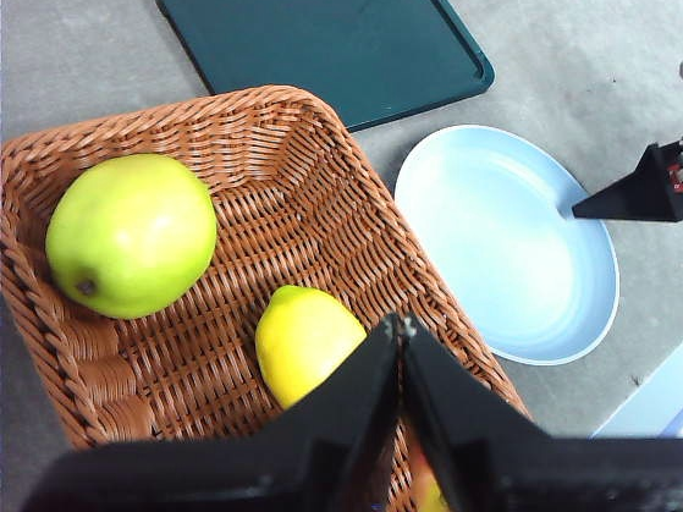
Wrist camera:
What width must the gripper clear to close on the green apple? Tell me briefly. Approximately 8.0 centimeters.
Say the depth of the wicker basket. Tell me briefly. Roughly 34.9 centimeters from the viewpoint.
